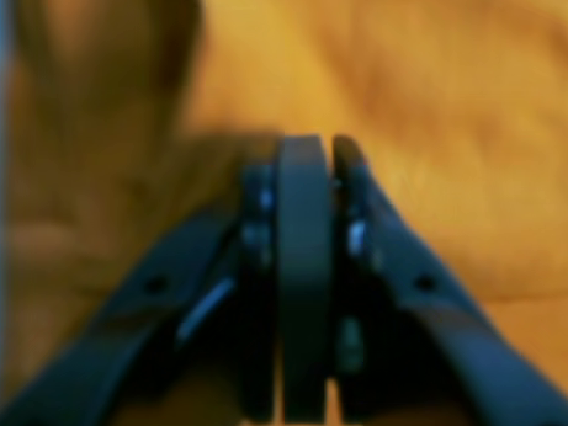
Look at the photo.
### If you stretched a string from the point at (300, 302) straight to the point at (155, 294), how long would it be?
0.020 meters

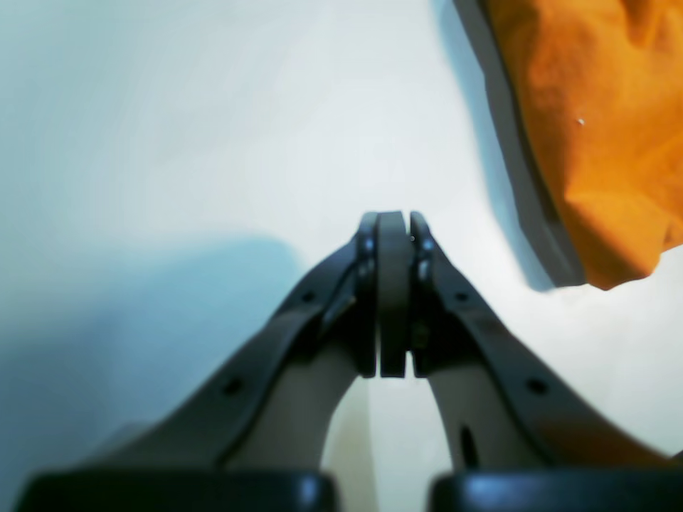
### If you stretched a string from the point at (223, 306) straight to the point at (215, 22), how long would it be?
0.107 meters

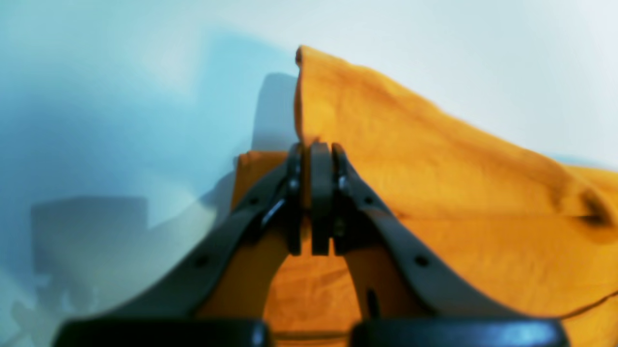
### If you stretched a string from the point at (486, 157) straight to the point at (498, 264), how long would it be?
0.077 meters

